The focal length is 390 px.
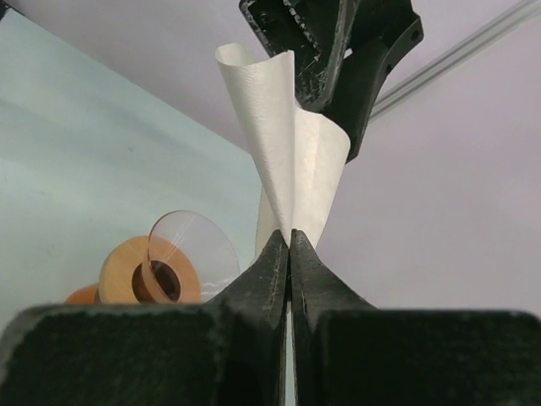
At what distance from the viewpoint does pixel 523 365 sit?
30mm

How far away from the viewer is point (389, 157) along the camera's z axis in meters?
0.870

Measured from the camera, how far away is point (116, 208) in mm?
611

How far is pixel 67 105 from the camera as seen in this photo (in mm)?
635

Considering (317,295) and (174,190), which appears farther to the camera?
(174,190)

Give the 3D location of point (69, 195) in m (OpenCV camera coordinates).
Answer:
(-0.286, -0.011, 0.563)

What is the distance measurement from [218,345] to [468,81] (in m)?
0.916

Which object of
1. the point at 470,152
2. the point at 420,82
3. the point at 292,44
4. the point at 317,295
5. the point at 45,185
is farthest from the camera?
the point at 420,82

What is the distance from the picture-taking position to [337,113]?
0.232m

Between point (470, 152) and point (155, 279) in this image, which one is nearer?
point (155, 279)

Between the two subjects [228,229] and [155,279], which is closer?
[155,279]

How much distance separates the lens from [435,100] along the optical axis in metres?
0.837

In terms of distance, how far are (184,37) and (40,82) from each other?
0.903 ft

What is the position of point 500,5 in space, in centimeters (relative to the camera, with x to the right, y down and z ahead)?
(47.5, -40.9, 75.8)

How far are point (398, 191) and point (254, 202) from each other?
32.1 cm

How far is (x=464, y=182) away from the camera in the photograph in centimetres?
72.5

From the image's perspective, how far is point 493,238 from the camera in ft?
2.143

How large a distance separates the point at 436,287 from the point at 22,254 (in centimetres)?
64.7

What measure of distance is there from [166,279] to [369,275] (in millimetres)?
481

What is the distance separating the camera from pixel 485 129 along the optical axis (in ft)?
2.402

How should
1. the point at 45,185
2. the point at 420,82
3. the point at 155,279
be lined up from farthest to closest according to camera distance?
the point at 420,82
the point at 45,185
the point at 155,279

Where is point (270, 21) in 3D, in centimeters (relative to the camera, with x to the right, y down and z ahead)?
(0.0, -10.2, 21.4)

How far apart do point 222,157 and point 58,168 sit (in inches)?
14.73
